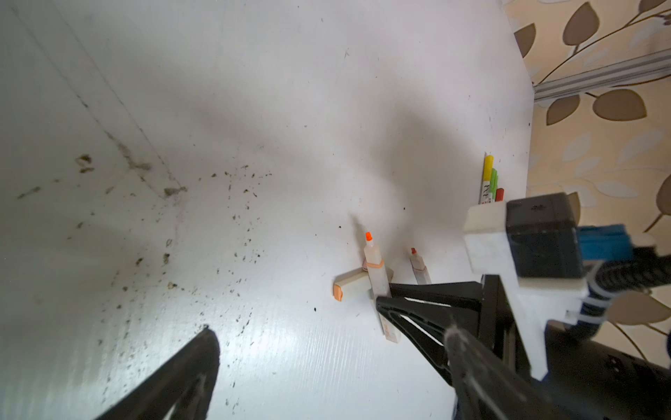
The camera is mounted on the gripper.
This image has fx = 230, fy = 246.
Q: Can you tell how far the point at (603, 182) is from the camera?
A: 569 millimetres.
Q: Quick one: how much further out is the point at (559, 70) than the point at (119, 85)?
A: 500 millimetres.
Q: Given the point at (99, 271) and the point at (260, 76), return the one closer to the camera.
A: The point at (99, 271).
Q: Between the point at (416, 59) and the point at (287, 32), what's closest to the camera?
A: The point at (287, 32).
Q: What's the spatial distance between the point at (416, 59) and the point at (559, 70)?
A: 629 millimetres.
